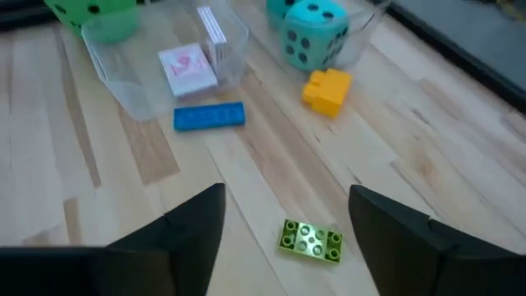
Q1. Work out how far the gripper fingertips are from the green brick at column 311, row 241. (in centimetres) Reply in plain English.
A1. Straight-line range from the fingertips to the green brick at column 311, row 241: 18.8 cm.

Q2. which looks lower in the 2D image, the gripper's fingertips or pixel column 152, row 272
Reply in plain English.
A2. Pixel column 152, row 272 is lower in the 2D image.

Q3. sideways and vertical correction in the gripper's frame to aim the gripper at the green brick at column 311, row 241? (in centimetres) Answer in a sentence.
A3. To center the green brick at column 311, row 241 on the tool axis, the gripper moves 4.0 cm right and 13.1 cm down.

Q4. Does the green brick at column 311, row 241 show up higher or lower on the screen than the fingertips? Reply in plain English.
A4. In the picture, the green brick at column 311, row 241 appears lower than the fingertips.

